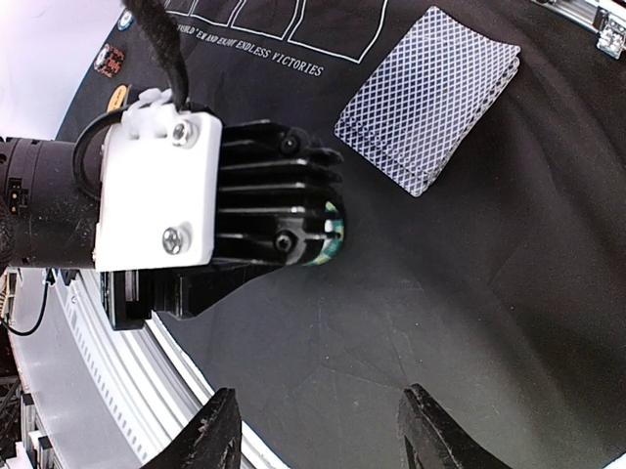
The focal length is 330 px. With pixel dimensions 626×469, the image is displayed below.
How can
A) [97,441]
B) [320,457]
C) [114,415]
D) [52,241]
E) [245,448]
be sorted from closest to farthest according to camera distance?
[52,241] → [320,457] → [245,448] → [114,415] → [97,441]

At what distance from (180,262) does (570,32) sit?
23.4 centimetres

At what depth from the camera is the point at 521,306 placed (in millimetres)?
142

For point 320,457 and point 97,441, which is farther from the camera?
point 97,441

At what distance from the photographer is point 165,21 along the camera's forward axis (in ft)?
0.17

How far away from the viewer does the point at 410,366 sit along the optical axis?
0.17m

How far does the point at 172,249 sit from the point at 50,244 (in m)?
0.07

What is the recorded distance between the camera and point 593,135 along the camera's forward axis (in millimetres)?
124

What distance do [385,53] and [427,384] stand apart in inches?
7.89

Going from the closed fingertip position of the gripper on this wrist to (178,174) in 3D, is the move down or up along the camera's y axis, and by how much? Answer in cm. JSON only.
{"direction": "up", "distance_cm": 6.6}

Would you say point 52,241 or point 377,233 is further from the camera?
point 377,233

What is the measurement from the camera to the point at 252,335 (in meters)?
0.22

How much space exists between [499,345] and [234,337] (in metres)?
0.17

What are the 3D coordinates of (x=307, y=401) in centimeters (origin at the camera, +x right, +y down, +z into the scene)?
(-0.5, 10.7, 19.4)

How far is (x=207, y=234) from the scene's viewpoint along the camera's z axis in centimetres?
7.4

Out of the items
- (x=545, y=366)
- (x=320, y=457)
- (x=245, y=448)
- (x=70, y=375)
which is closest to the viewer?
(x=545, y=366)

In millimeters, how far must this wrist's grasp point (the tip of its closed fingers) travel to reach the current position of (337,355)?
98

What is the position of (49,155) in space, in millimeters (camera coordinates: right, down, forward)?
(-102, -30, 98)

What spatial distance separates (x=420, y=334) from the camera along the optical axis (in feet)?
0.55

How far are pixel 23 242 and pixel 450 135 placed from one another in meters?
0.19

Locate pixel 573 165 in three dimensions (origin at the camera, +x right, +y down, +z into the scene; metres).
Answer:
(0.131, -0.034, 0.131)

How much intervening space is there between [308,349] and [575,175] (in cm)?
18.1

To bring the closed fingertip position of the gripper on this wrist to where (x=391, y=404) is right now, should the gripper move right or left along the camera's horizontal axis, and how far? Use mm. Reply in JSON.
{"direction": "right", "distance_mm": 42}

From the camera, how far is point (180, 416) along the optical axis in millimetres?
249

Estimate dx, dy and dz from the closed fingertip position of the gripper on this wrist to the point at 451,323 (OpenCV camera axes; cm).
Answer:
(7.0, -0.5, 6.7)

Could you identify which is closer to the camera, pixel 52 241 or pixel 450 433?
pixel 450 433

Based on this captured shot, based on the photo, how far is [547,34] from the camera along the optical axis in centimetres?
14.2
